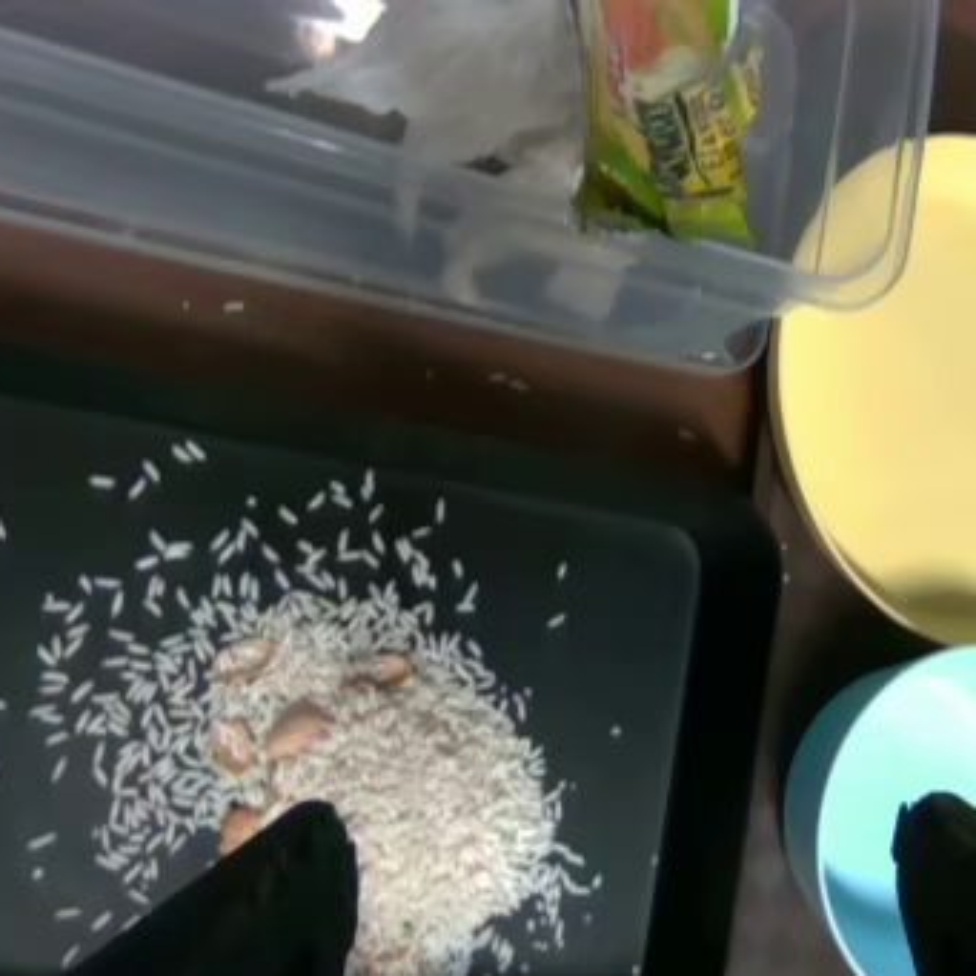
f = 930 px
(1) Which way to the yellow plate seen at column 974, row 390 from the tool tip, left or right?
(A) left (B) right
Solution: (B)
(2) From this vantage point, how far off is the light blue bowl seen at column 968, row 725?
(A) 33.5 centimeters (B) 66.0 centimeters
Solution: (A)
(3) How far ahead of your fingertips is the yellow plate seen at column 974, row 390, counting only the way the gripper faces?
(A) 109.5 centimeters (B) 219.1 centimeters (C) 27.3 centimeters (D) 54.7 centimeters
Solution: (C)
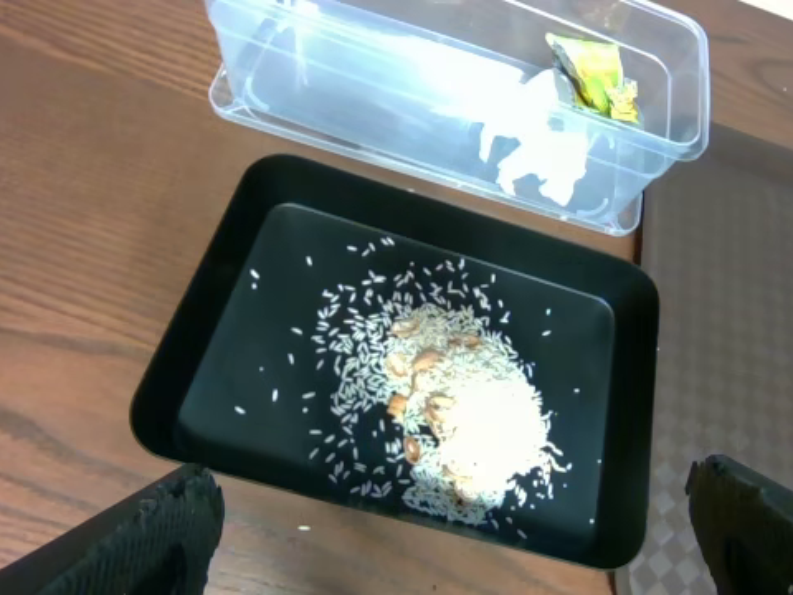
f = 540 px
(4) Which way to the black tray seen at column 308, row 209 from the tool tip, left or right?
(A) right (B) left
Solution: (B)
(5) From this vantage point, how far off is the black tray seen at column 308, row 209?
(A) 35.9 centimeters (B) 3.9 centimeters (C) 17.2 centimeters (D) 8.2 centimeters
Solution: (A)
